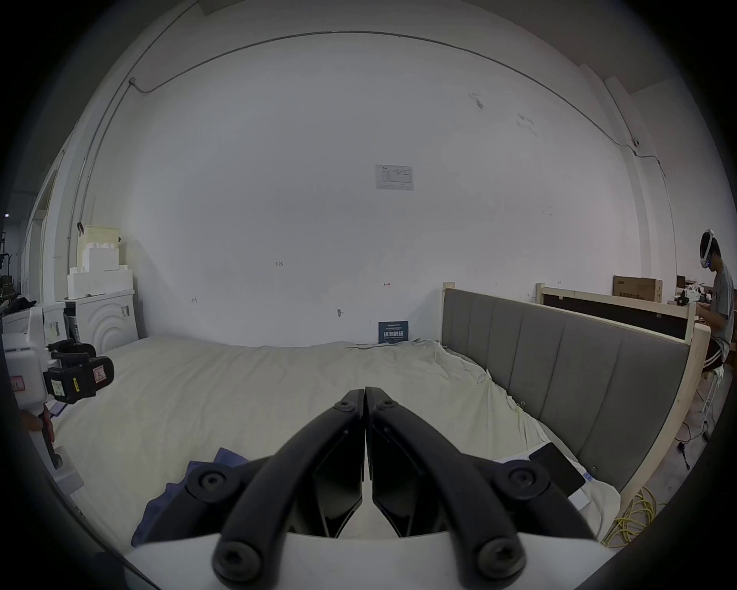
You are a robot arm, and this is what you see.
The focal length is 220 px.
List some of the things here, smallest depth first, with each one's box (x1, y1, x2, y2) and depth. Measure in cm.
white wall notice: [375, 165, 413, 191]; 116.9 cm
dark blue sign: [378, 321, 408, 344]; 126.2 cm

